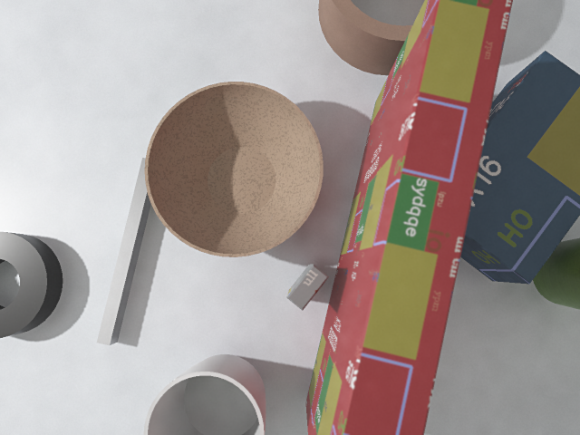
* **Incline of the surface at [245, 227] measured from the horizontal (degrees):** 45°
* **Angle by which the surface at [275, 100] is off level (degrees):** 73°
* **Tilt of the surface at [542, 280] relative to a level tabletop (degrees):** 86°
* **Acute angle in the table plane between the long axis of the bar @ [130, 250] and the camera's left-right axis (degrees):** 78°
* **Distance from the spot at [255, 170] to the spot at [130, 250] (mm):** 95mm
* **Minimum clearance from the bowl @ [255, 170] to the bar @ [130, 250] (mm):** 15mm
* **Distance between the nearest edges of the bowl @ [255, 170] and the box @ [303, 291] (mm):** 19mm
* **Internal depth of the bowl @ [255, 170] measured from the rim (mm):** 39mm
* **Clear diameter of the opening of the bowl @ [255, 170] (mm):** 100mm
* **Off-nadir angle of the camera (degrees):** 6°
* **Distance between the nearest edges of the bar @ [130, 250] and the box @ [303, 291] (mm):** 101mm
